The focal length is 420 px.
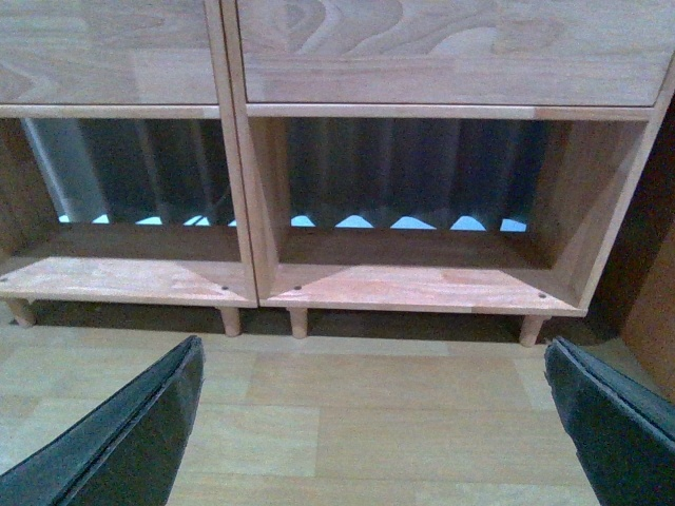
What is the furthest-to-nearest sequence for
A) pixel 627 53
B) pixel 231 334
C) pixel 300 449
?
pixel 231 334 → pixel 300 449 → pixel 627 53

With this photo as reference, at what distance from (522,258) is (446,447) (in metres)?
0.420

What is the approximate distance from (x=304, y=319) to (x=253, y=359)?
0.407 feet

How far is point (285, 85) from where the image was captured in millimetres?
559

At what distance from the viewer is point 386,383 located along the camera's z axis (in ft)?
2.506

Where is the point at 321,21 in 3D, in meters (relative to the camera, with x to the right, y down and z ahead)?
(-0.020, -0.290, 0.511)

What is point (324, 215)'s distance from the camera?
0.963m

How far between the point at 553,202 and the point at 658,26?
37.5 centimetres

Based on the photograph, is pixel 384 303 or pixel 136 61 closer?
pixel 136 61

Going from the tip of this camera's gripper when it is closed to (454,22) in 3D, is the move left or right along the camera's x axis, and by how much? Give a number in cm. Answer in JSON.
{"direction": "right", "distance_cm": 13.2}

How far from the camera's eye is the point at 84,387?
74.9cm

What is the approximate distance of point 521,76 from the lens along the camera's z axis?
1.738 feet

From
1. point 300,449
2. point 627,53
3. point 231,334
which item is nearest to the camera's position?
point 627,53

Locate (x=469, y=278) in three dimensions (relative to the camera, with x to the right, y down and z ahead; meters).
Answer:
(0.262, 0.041, 0.831)

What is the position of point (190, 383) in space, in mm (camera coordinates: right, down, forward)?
(-33, 28, 93)

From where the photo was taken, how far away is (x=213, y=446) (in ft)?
2.172

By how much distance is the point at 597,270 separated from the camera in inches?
27.64

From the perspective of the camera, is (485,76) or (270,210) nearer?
(485,76)

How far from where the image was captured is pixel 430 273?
0.851 m

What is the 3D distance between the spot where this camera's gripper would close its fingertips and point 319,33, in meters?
0.517

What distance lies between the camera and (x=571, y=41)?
1.664 feet

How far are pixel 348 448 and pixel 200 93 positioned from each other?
57.0 centimetres

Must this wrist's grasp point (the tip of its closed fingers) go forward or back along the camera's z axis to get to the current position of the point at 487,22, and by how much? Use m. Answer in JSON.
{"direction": "forward", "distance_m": 0.399}

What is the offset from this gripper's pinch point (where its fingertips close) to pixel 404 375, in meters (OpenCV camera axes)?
(0.116, 0.196, 0.676)

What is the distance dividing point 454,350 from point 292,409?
33.2 centimetres

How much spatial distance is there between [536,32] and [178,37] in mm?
444

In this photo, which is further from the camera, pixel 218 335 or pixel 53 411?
pixel 218 335
